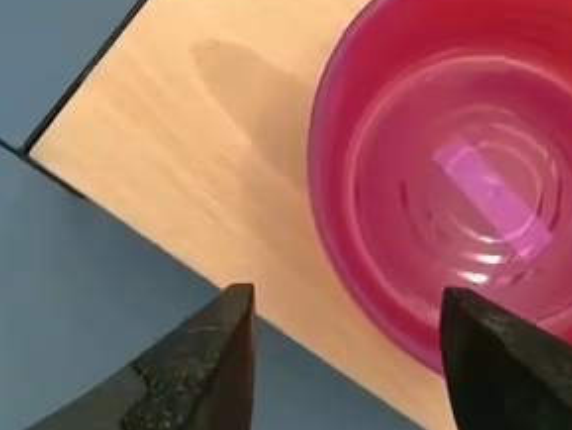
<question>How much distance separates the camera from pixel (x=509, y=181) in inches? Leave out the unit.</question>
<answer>8.0</answer>
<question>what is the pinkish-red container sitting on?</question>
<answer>a light wooden surface</answer>
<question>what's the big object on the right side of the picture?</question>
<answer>it's a shiny pinkish-red bowl, partly cut off by the edge of the photo.</answer>
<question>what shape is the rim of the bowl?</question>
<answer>round</answer>
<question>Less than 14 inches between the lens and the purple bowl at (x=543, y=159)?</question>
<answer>yes</answer>
